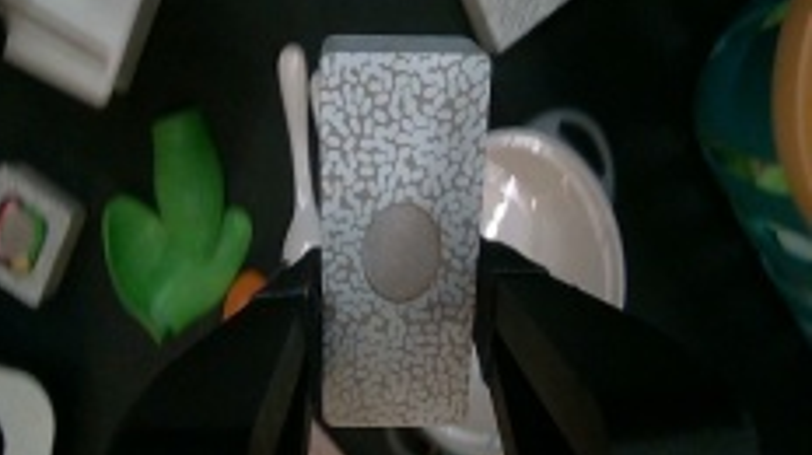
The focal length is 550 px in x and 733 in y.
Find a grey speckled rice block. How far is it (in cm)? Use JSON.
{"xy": [393, 264], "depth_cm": 12.4}
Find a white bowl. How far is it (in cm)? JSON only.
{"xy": [565, 211], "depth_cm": 28.6}
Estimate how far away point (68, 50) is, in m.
0.256
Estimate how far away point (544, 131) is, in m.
0.300
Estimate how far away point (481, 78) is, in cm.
11.5
